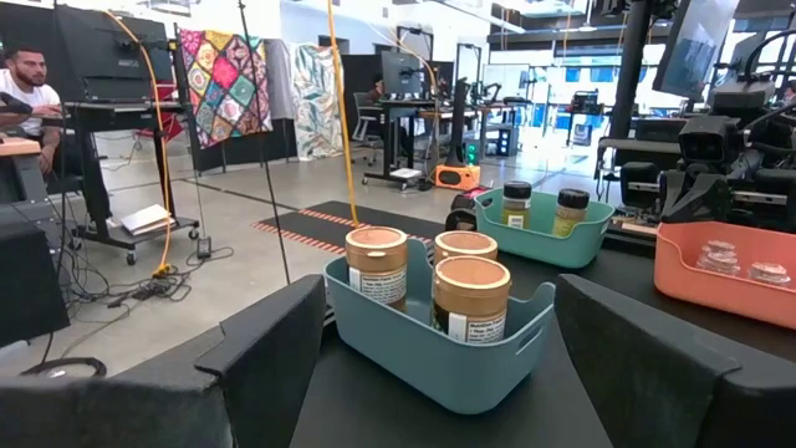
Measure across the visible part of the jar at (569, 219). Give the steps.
Real span ≈ 7.1 cm
Edge pixels: (566, 236), (575, 190)
Span in pixels = √((575 - 566)² + (236 - 190)²) = 47 px
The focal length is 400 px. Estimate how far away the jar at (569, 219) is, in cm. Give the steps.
Distance = focal length × real span / span in pixels = 400 × 7.1 / 47 = 60.4 cm
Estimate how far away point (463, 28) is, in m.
5.590
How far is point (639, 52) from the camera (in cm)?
98.9
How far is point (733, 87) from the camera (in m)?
0.515
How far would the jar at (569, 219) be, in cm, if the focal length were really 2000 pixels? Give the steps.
Distance = focal length × real span / span in pixels = 2000 × 7.1 / 47 = 302.1 cm
